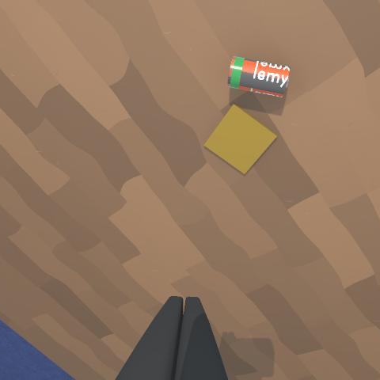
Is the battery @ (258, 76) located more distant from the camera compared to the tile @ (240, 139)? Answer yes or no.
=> no
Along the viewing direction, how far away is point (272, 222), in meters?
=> approximately 0.367 meters
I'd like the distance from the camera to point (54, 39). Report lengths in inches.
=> approximately 12.8 inches
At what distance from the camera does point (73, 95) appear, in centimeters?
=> approximately 34.8 centimeters
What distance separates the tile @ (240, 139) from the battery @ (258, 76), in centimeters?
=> approximately 6.9 centimeters
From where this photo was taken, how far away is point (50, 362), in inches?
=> approximately 92.5 inches
